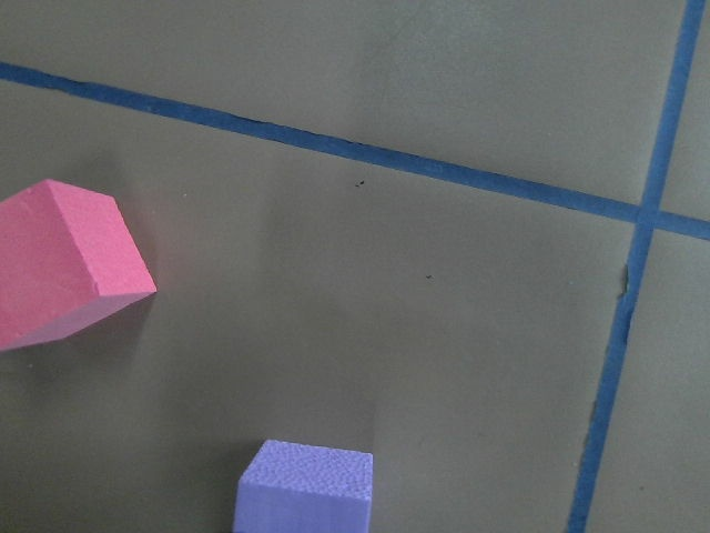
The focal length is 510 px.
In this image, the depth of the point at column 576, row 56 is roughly 0.285 meters.
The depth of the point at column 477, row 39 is 0.287 meters.
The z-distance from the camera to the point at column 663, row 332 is 0.280 meters.
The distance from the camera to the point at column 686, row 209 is 0.281 meters.
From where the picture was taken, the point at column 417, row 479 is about 0.284 meters away.
